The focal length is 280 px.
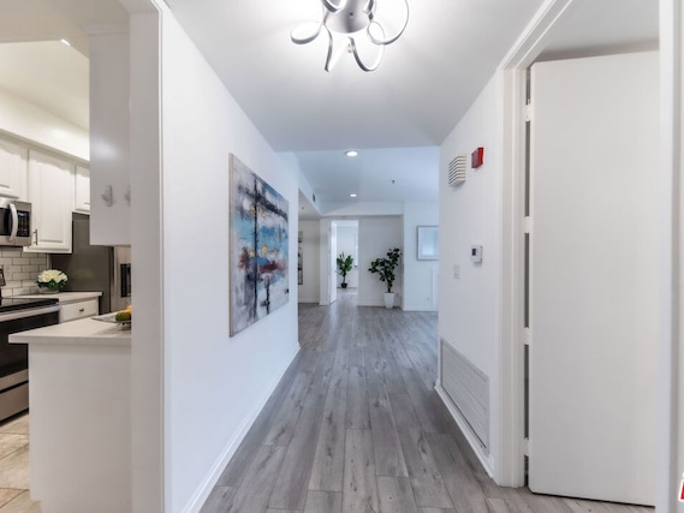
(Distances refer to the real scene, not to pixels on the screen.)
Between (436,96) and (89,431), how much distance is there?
2.63 meters

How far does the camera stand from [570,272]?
1.40 meters

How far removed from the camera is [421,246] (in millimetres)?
6646

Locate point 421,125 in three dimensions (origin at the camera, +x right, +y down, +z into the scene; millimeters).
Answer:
(645, -1054, 2221)

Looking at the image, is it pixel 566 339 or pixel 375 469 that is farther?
pixel 375 469

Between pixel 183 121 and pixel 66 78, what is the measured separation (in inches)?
65.6

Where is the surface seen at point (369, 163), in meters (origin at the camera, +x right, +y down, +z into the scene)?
(0.42, -1.36, 4.09)

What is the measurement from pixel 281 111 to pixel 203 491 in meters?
2.35

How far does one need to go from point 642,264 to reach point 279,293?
8.60ft

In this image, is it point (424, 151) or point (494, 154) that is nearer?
point (494, 154)

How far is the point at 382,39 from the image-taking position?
116cm

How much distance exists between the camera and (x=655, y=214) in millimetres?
1328

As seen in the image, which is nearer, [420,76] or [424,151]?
[420,76]

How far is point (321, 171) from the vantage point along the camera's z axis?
4421 mm

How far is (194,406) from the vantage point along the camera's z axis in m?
1.40

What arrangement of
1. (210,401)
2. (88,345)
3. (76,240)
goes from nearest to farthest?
(88,345)
(210,401)
(76,240)

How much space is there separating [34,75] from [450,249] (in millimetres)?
3405

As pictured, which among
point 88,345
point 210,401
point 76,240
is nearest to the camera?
point 88,345

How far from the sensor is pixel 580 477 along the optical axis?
140 centimetres

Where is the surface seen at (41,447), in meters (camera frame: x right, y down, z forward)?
(-1.39, 0.89, 1.36)

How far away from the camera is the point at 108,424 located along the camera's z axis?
52.2 inches

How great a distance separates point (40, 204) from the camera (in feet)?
8.86

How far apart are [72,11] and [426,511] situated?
281 centimetres
